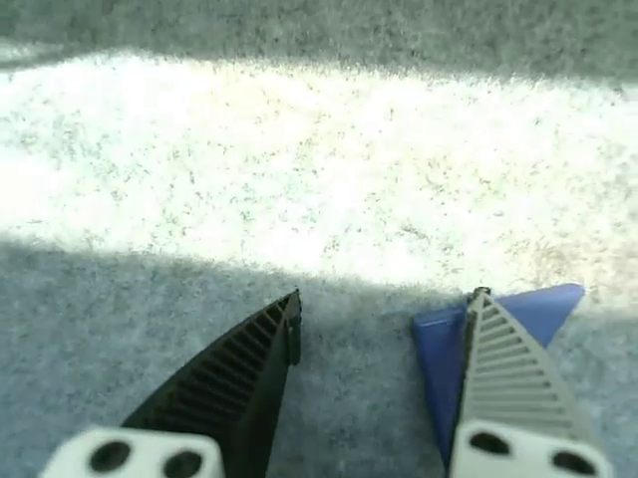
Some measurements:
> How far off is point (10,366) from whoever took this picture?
about 14 cm
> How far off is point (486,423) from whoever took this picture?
about 8 cm
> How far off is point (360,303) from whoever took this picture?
about 13 cm
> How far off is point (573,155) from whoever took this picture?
about 13 cm
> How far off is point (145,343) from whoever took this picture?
about 14 cm
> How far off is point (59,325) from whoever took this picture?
about 14 cm
